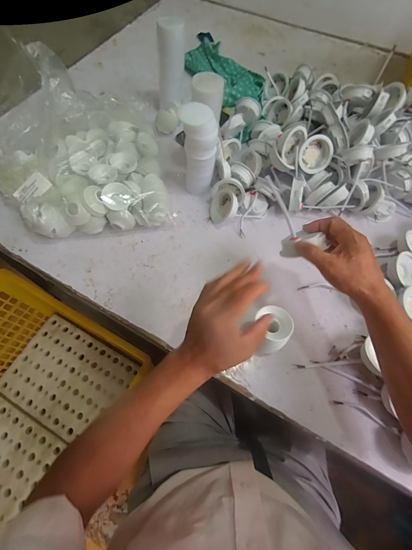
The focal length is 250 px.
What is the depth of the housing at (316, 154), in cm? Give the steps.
Edges: (316, 134), (316, 173)
Real size ≈ 8.3 cm
Size in pixels = 173 - 134 = 39 px
Distance = focal length · real size / size in pixels = 250 · 8.3 / 39 = 53.2 cm
